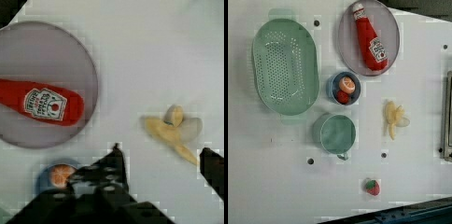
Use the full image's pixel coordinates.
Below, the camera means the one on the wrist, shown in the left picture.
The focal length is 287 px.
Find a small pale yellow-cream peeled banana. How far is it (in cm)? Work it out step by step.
Position in the image: (172, 130)
Opposite edges: (166, 144), (185, 117)
Size in pixels = √((185 - 166)² + (144 - 117)²) = 33 px
Real size ≈ 6.8 cm
Distance = focal length · real size / size in pixels = 287 · 6.8 / 33 = 59.1 cm
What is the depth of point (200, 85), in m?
0.586
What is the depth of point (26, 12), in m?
0.582
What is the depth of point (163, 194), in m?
0.576
